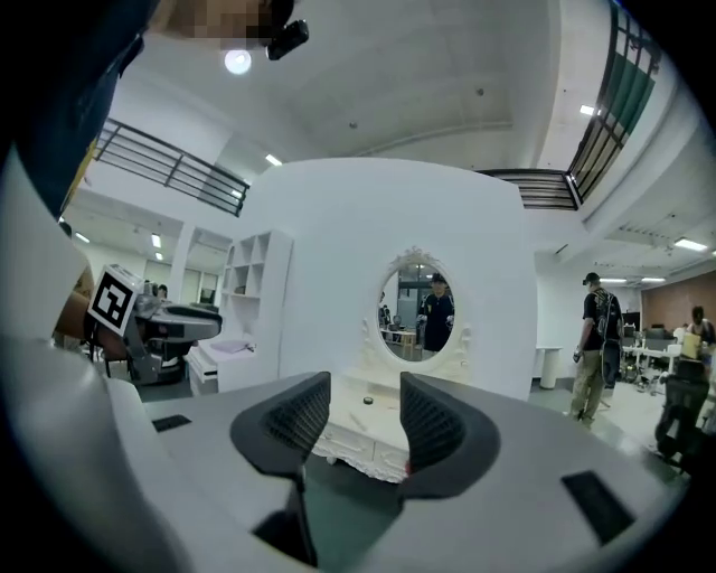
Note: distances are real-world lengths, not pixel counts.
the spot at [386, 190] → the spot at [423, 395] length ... 1.5 meters
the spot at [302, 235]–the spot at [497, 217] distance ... 1.7 meters
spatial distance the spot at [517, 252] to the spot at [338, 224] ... 1.4 meters
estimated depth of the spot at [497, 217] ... 0.9 meters
